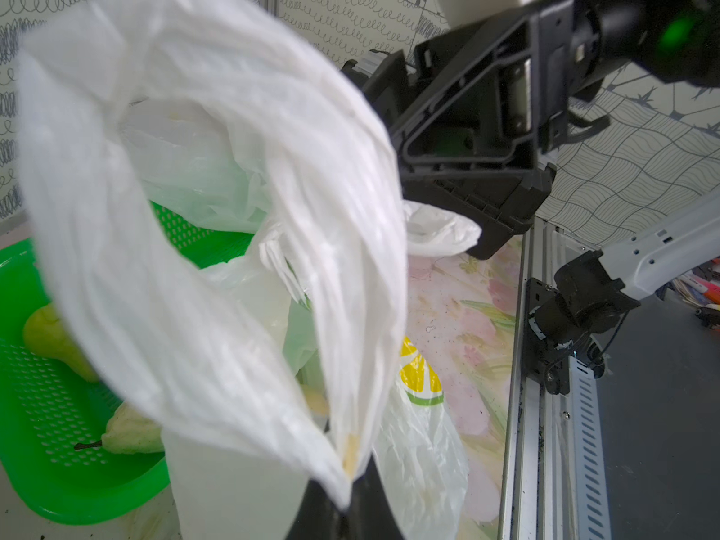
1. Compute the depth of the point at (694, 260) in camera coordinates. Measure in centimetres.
36 centimetres
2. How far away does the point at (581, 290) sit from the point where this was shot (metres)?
0.43 metres
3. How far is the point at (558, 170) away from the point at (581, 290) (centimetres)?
35 centimetres
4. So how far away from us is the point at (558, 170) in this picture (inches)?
26 inches
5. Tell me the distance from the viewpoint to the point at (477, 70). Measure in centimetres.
13 centimetres
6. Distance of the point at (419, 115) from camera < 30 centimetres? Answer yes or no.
yes
